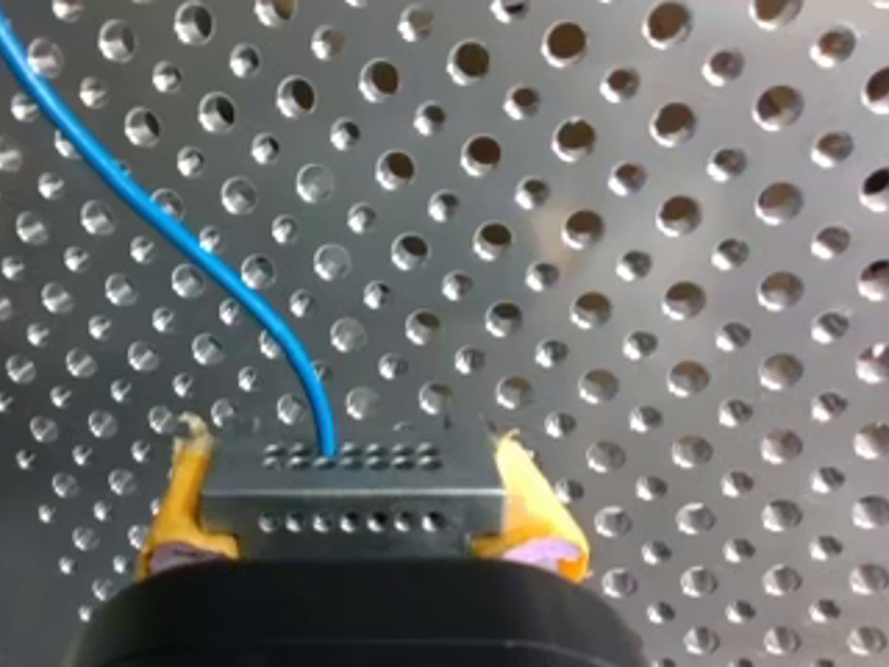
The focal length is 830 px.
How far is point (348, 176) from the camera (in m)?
0.199
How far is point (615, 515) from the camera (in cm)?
22.3
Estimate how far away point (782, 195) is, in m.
0.179
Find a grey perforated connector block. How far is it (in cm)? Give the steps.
Pixel: (387, 501)
Edges: (204, 494), (504, 494)
Size in pixels = 504 - 204 = 300 px
True size ≈ 4.0 cm
Depth = focal length × true size / size in pixels = 830 × 4.0 / 300 = 11.1 cm
